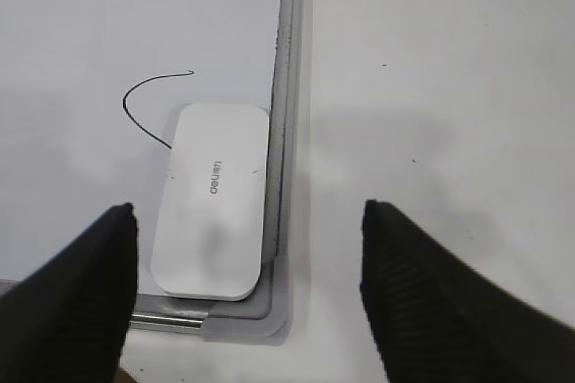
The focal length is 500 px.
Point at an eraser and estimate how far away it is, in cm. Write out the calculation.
Location: (211, 200)
Endpoints: (162, 196), (264, 204)
Apparent size = √((264 - 162)² + (204 - 196)²) = 102 px
Real size ≈ 6.1 cm
Distance = focal length · real size / apparent size = 500 · 6.1 / 102 = 29.9 cm
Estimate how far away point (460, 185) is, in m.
0.345
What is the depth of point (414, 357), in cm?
8.9
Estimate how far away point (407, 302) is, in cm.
9.2
